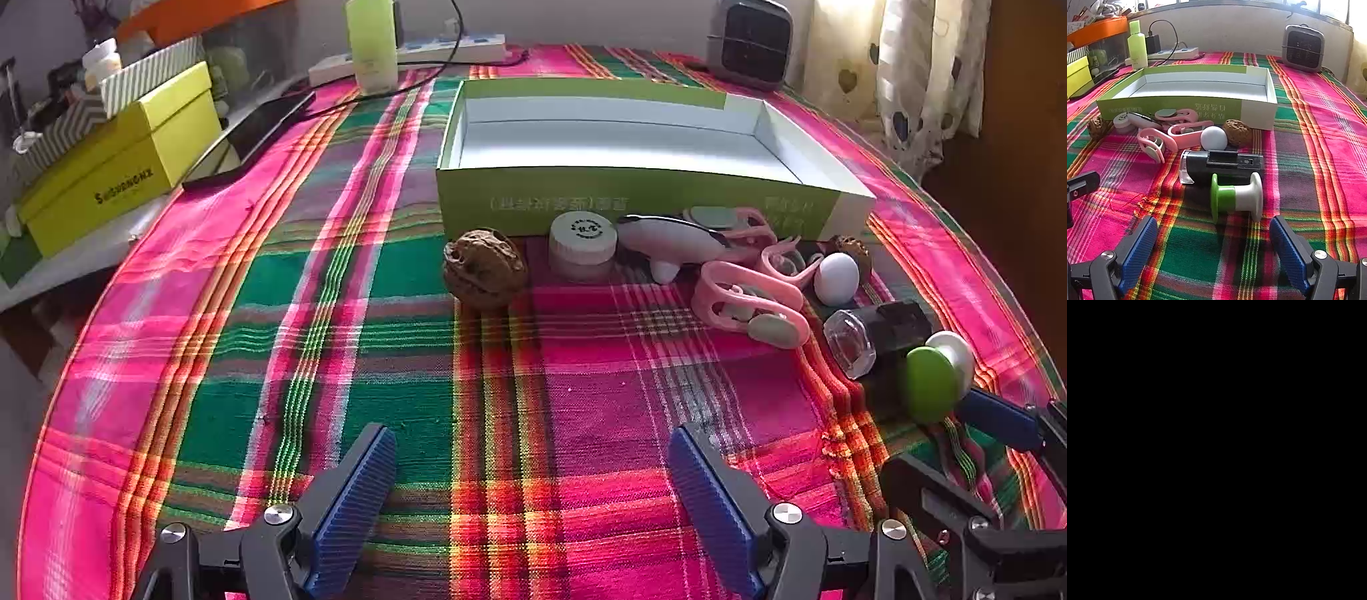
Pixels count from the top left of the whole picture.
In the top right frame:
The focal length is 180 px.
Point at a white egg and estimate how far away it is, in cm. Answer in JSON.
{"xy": [1213, 139], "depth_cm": 15.9}
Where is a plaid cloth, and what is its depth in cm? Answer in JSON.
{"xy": [1345, 162], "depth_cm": 15.6}
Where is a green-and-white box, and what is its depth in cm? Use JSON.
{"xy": [1189, 88], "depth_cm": 28.3}
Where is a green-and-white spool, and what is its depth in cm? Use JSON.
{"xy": [1236, 198], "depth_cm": 11.0}
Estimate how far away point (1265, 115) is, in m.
0.181
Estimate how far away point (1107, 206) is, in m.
0.134
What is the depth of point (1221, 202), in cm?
11.1
